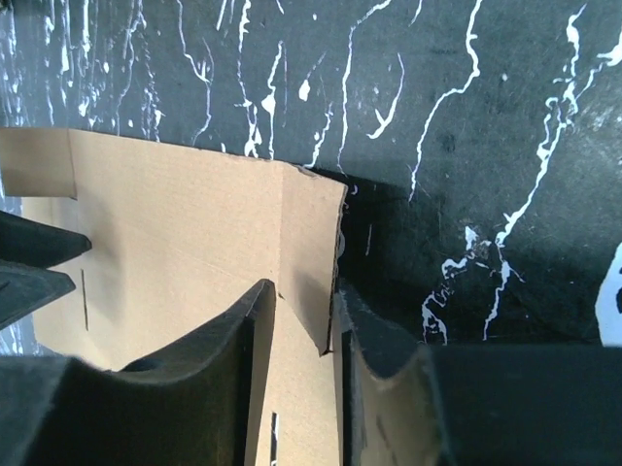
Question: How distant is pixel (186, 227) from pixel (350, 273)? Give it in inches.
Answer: 4.6 inches.

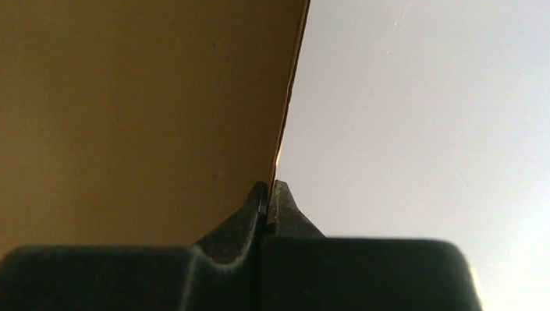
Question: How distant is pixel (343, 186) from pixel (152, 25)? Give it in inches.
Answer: 19.4 inches.

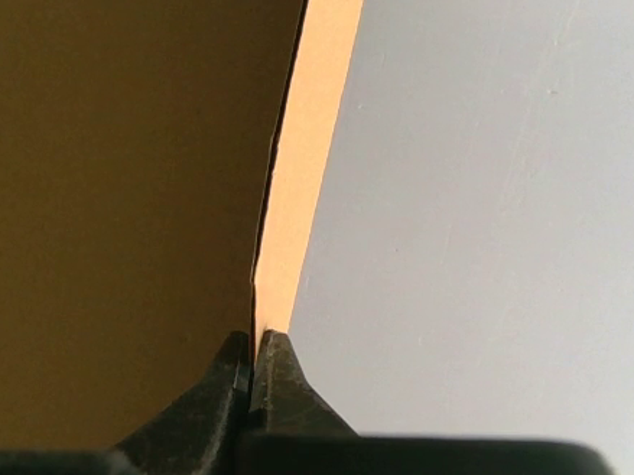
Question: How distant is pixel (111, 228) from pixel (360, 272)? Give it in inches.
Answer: 19.9 inches.

